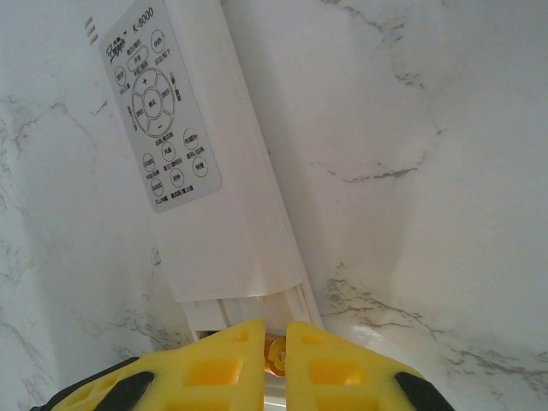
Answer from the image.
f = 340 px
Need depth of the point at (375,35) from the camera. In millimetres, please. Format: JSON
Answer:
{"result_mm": 80}
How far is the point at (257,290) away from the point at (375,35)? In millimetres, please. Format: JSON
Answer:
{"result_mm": 74}
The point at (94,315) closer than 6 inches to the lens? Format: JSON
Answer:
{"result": false}
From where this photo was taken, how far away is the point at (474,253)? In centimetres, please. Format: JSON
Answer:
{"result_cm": 7.8}
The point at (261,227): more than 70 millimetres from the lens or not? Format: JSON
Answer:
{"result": true}
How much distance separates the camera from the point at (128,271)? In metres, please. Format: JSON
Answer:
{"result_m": 0.168}
